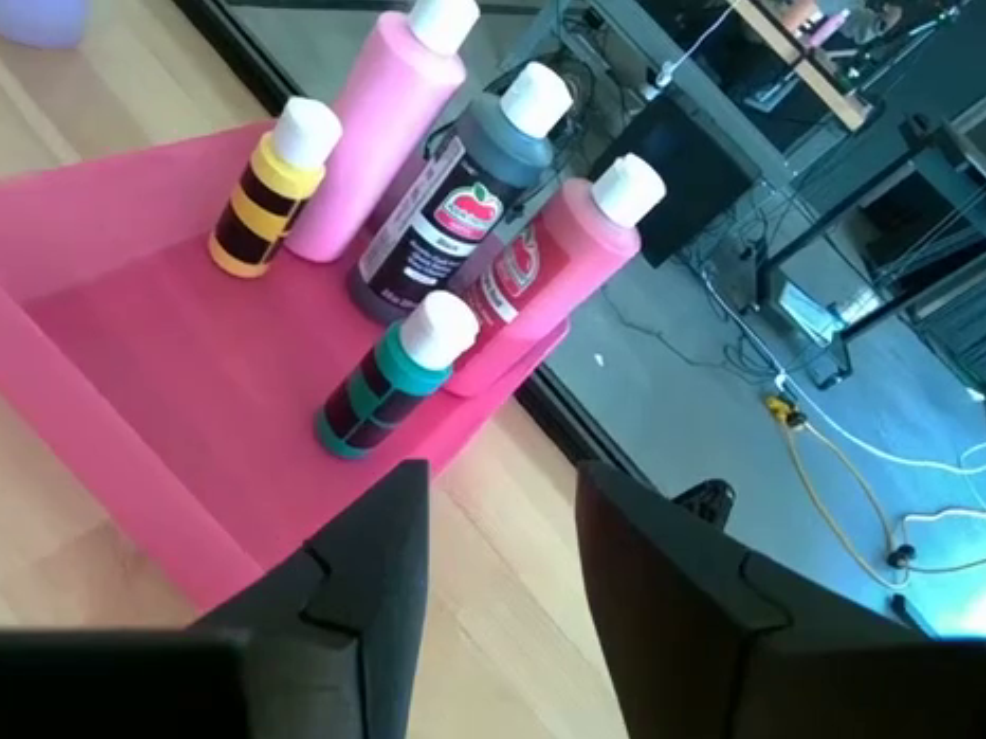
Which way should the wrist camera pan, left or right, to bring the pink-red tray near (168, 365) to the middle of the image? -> Left
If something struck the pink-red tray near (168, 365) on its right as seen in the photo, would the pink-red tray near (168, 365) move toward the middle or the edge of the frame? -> The edge
